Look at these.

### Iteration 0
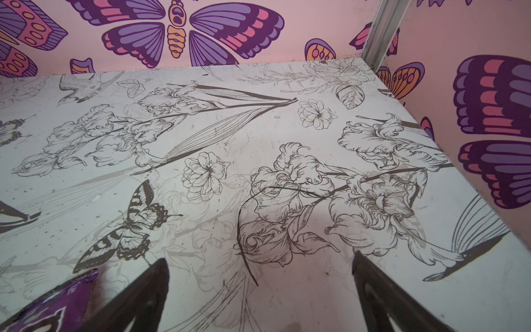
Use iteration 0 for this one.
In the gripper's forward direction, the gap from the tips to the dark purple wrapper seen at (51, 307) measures 1.2 cm.

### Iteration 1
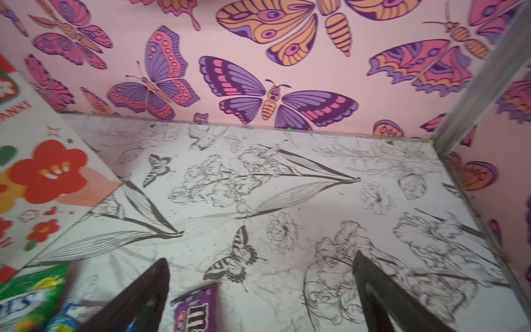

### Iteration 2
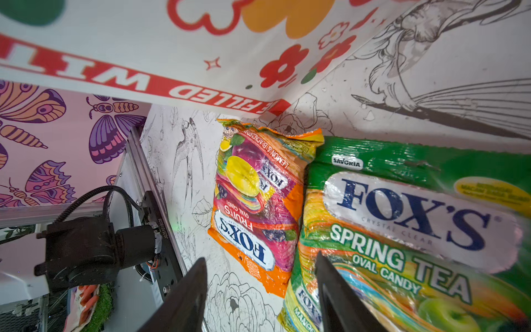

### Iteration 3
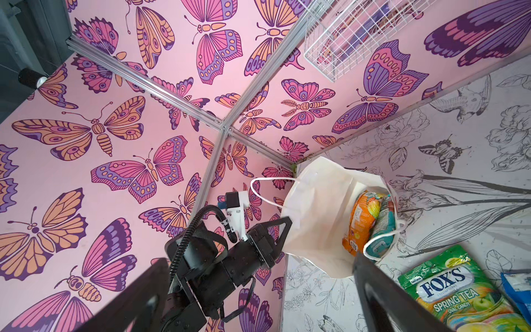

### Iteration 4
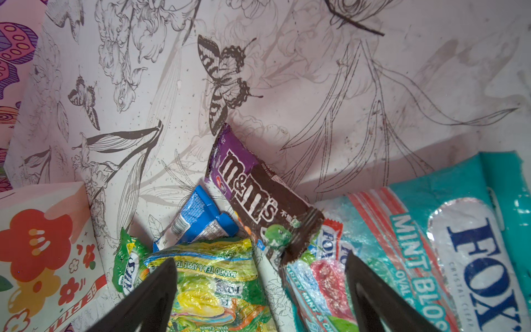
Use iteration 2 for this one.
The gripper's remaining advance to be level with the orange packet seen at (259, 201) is 7.4 cm.
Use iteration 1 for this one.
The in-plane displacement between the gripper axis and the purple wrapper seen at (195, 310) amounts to 7.5 cm left and 16.0 cm down.
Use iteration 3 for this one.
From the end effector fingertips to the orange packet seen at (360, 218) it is 42.9 cm.
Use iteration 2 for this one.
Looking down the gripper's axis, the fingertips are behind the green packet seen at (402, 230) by 2.2 cm.
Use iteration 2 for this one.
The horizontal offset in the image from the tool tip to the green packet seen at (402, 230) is 8.9 cm right.
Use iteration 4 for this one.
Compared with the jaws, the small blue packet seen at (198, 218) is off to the left.
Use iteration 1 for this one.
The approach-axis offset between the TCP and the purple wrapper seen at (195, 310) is 6.3 cm.
